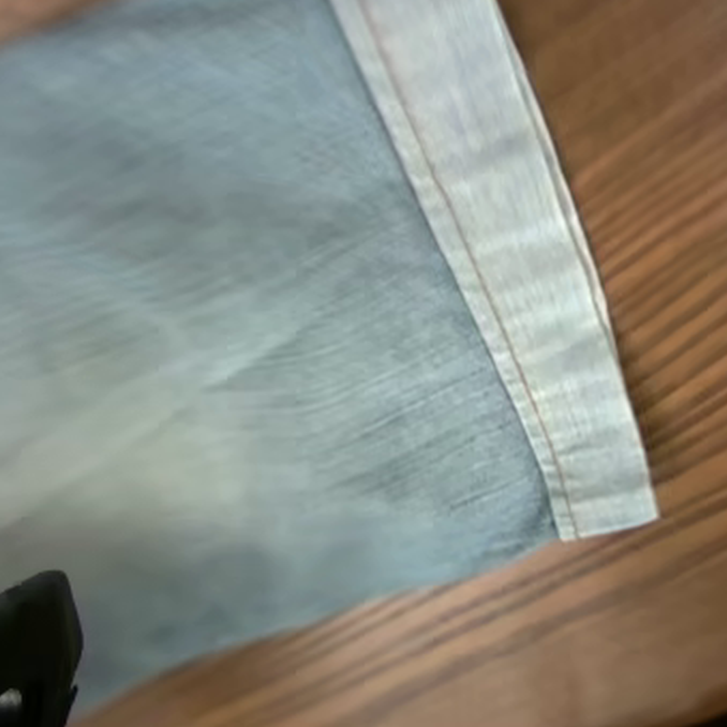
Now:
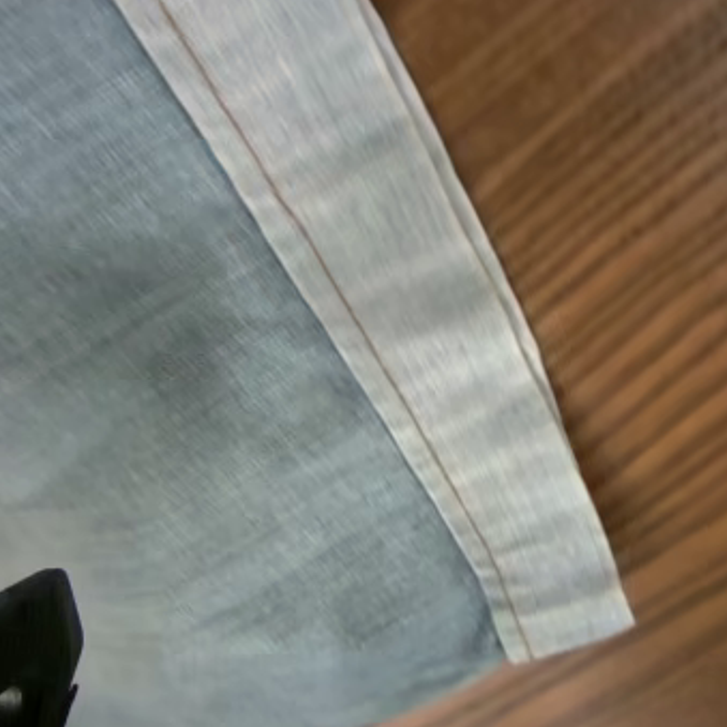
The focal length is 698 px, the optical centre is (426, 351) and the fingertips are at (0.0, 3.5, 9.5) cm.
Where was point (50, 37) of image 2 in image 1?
[300, 61]
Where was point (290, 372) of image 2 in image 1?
[426, 303]
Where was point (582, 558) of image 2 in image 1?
[623, 462]
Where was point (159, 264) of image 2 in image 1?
[346, 219]
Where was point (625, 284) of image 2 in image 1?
[675, 259]
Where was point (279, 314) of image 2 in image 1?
[423, 260]
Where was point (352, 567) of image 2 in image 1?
[451, 453]
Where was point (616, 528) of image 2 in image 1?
[651, 447]
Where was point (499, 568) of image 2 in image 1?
[560, 465]
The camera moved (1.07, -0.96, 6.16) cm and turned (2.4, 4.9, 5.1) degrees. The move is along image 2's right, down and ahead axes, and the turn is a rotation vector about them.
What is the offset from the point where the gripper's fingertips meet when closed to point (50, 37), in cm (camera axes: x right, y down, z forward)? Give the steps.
Match in image 1: (300, 61)
Lens distortion: small
Corrected for the turn = (300, 61) rotated by (-2.4, -4.9, -5.1) degrees = (216, 104)
Disparity in x = 216 − 50 = 166 px
Pixels from centre = 216 − 426 = -210 px
Depth = (focal length × move right − pixels from centre × move ahead) ÷ disparity = (698 × 1.07 − (-210) × 6.16) ÷ 166 = (746.86 − (-1293.6)) ÷ 166 = 2040.46 ÷ 166 = 12.3 cm
Right of the camera = (x − centre x) × depth ÷ focal length = (50 − 426) × 12.3 ÷ 698 = -6.6 cm
Down from the camera = (y − centre y) × depth ÷ focal length = (37 − 351) × 12.3 ÷ 698 = -5.5 cm
Offset = (right, down, depth) − fingertips = (-6.6, -5.5, 12.3) − (0.0, 3.5, 9.5) = (-6.6, -9.0, 2.8) cm
If I closed now, would that point be between the fingertips? no
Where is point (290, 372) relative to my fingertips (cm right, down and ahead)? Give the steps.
Match in image 1: (426, 303)
Lens distortion: small
Corrected for the turn = (426, 303) rotated by (-2.4, -4.9, -5.1) degrees = (363, 335)
Disparity in x = 363 − 290 = 73 px
Pixels from centre = 363 − 426 = -63 px
Depth = (focal length × move right − pixels from centre × move ahead) ÷ disparity = (698 × 1.07 − (-63) × 6.16) ÷ 73 = (746.86 − (-388.08)) ÷ 73 = 1134.94 ÷ 73 = 15.5 cm
Right of the camera = (x − centre x) × depth ÷ focal length = (290 − 426) × 15.5 ÷ 698 = -3.0 cm
Down from the camera = (y − centre y) × depth ÷ focal length = (372 − 351) × 15.5 ÷ 698 = 0.5 cm
Offset = (right, down, depth) − fingertips = (-3.0, 0.5, 15.5) − (0.0, 3.5, 9.5) = (-3.0, -3.0, 6.0) cm
If I closed now, would that point be between the fingertips? no
